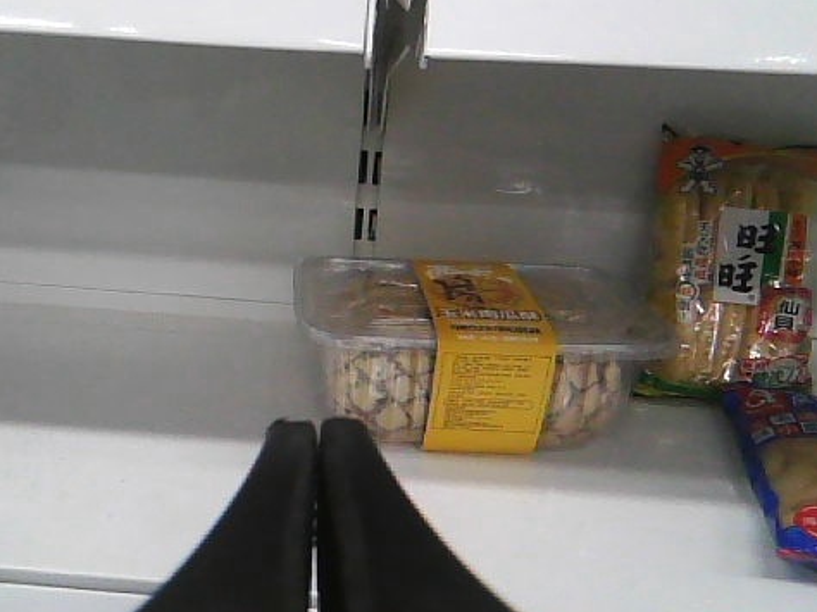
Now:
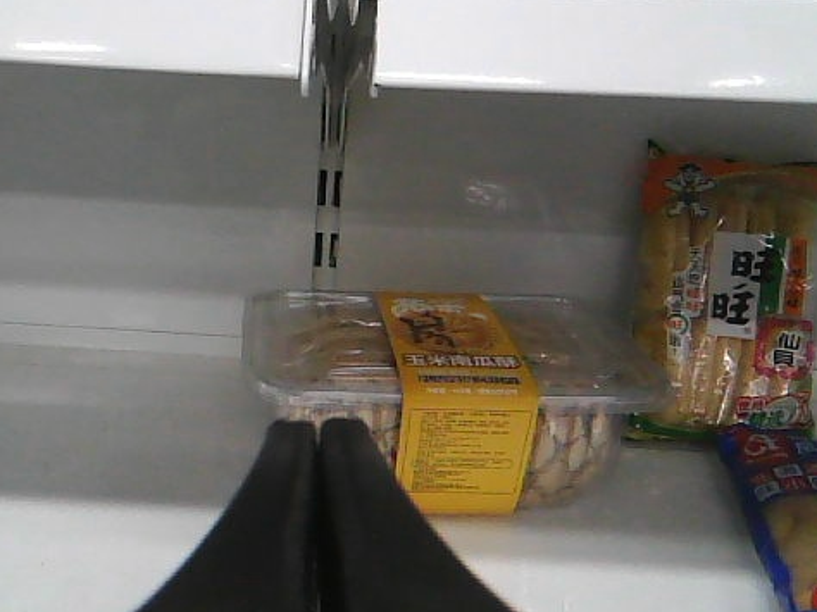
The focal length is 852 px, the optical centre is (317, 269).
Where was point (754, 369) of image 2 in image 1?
[757, 333]
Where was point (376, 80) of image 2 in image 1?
[426, 53]
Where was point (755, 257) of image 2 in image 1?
[759, 231]
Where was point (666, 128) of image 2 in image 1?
[679, 113]
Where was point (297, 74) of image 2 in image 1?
[362, 51]
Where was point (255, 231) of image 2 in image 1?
[302, 206]
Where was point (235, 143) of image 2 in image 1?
[285, 126]
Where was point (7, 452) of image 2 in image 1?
[85, 394]
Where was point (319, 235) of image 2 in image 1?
[360, 210]
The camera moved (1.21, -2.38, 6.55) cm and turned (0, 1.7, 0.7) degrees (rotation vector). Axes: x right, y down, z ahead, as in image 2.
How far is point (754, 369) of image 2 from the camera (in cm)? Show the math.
Same point in image 1: (757, 333)
Lens distortion: small
With the camera's turn undone = (757, 333) rotated by (0, -1.7, -0.7) degrees = (726, 327)
Parallax in y = 327 − 369 = -42 px
Pixels from centre = 327 − 269 = 58 px
Depth = (focal length × move down − pixels from centre × move ahead) ÷ parallax = (852 × (-2.38) − 58 × 6.55) ÷ (-42) = (-2027.76 − 379.9) ÷ (-42) = -2407.66 ÷ (-42) = 57.3 cm
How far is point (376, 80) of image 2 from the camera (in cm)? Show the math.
Same point in image 1: (426, 53)
Lens distortion: small
With the camera's turn undone = (426, 53) rotated by (0, -1.7, -0.7) degrees = (398, 53)
Parallax in y = 53 − 80 = -27 px
Pixels from centre = 53 − 269 = -216 px
Depth = (focal length × move down − pixels from centre × move ahead) ÷ parallax = (852 × (-2.38) − (-216) × 6.55) ÷ (-27) = (-2027.76 − (-1414.8)) ÷ (-27) = -612.96 ÷ (-27) = 22.7 cm
